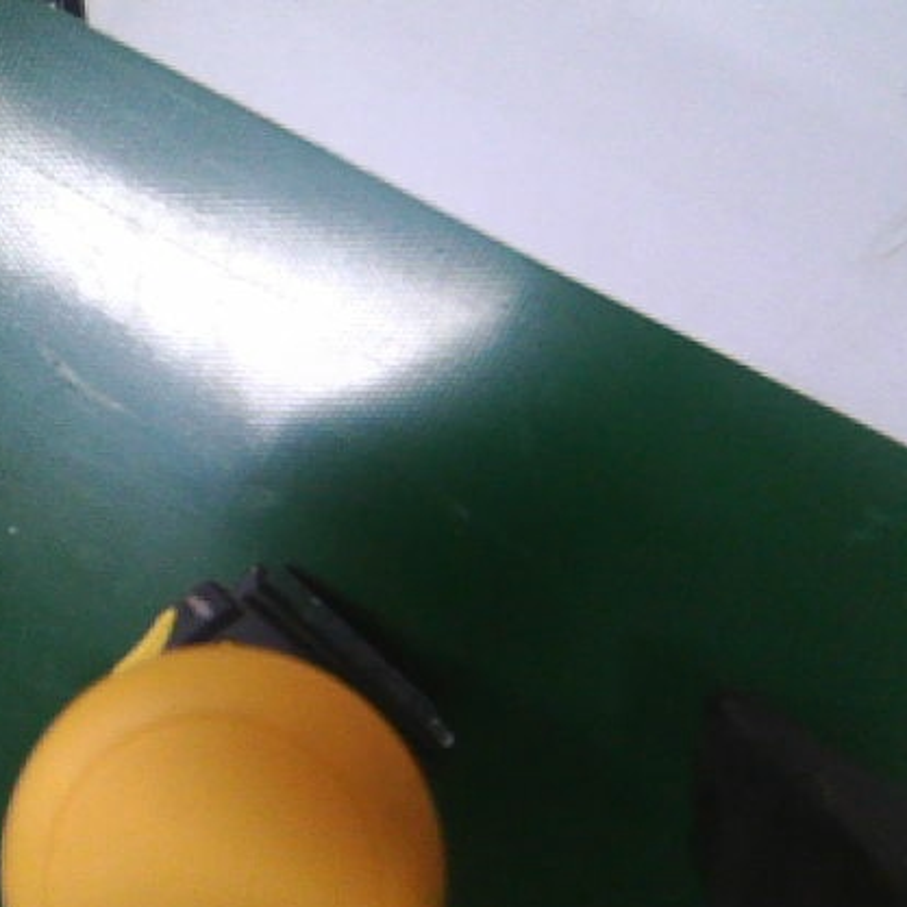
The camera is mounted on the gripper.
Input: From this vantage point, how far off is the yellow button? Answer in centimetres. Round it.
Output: Approximately 9 centimeters.
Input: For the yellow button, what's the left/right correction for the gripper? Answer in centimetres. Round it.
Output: Left 1 centimeter.
